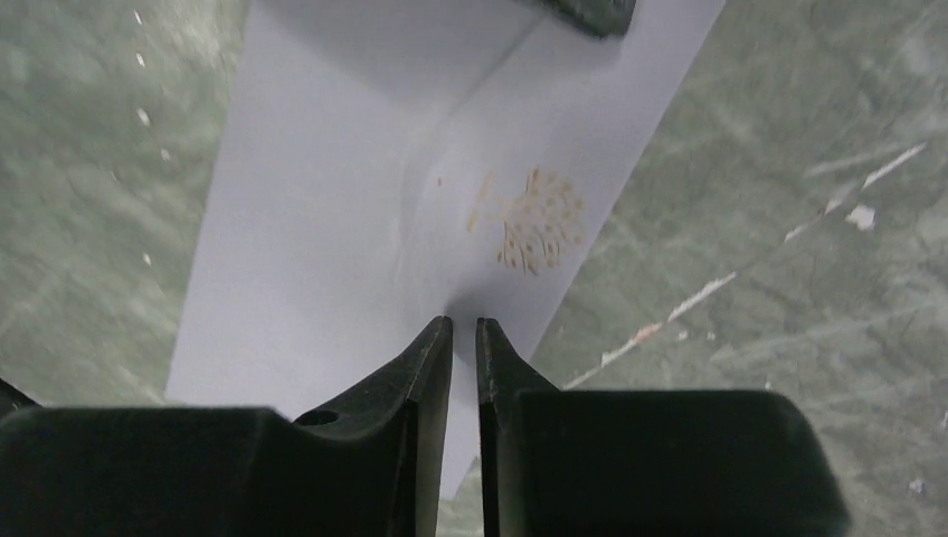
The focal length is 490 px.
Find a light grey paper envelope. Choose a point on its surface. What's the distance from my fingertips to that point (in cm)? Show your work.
Where the fingertips would meet: pixel (463, 327), depth ≈ 14.9 cm
Light grey paper envelope: pixel (443, 123), depth ≈ 13.4 cm
Ahead = object depth - fingertip depth = 13.4 - 14.9 = -1.5 cm
Right of the fingertips ≈ -0.5 cm
Down from the fingertips ≈ -5.8 cm
Total distance = √(ahead² + right² + down²) = √((-1.5)² + (-0.5)² + (-5.8)²) = 6.0 cm
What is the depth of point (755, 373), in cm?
16.1
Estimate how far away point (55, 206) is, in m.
0.148
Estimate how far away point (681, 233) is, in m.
0.144
